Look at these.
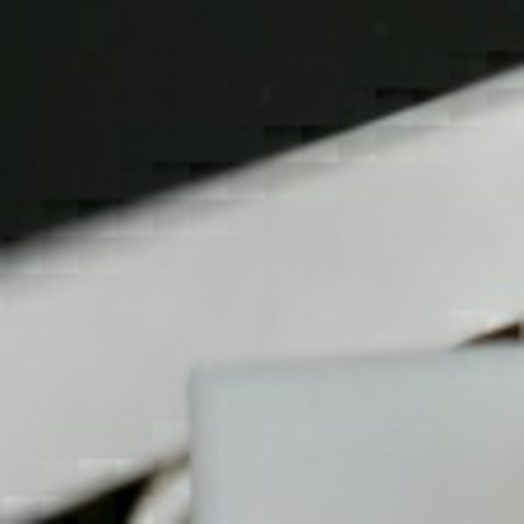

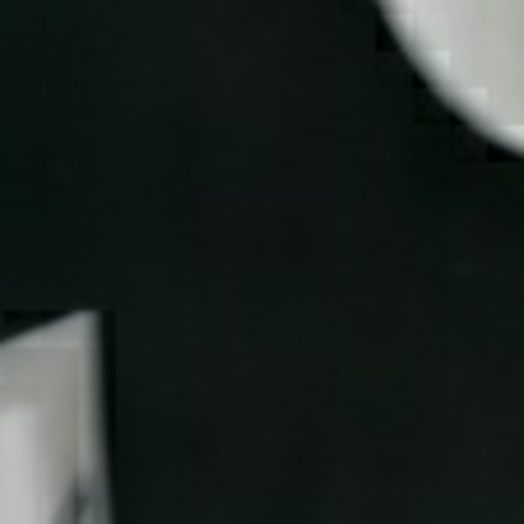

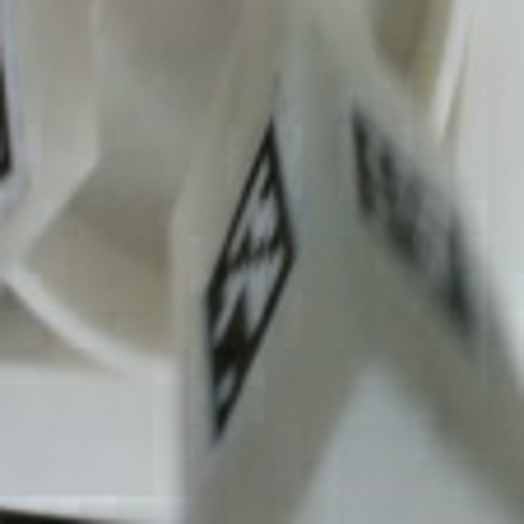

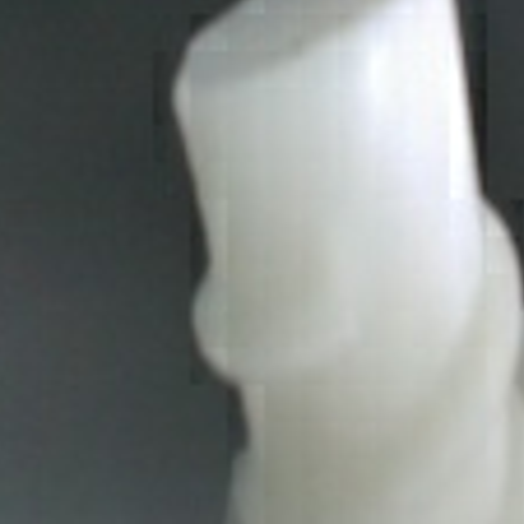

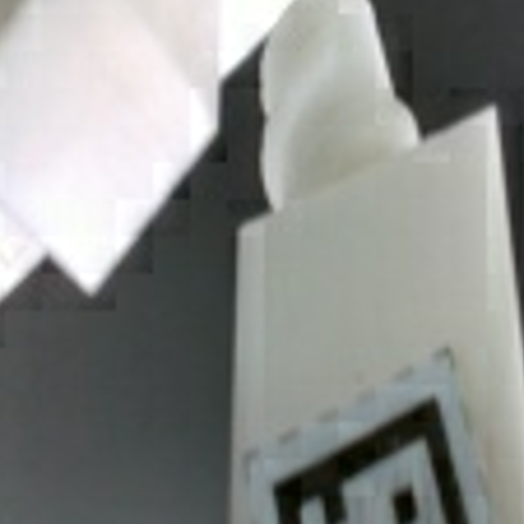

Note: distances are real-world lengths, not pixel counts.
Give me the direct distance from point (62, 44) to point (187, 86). 2.2cm
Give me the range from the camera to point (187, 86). 14.0cm
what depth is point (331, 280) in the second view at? 18.4cm
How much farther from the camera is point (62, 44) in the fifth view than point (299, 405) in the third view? 5.3cm
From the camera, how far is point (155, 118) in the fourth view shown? 10.9cm
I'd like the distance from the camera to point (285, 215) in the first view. 12.0cm
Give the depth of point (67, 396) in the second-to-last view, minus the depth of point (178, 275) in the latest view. -17.6cm
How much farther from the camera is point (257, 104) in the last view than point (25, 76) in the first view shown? 11.8cm
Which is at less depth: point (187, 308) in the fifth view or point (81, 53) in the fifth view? point (81, 53) in the fifth view
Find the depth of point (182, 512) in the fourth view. 12.7cm
